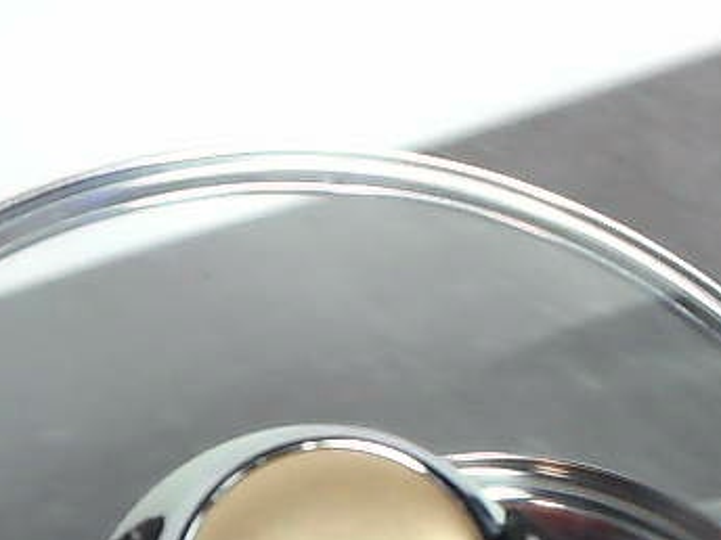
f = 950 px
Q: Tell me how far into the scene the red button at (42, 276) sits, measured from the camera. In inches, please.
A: no red button in this image
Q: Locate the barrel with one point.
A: can't see any barrel
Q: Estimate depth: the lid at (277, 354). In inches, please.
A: 27.8 inches
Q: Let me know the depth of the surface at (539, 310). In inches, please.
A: 28.5 inches
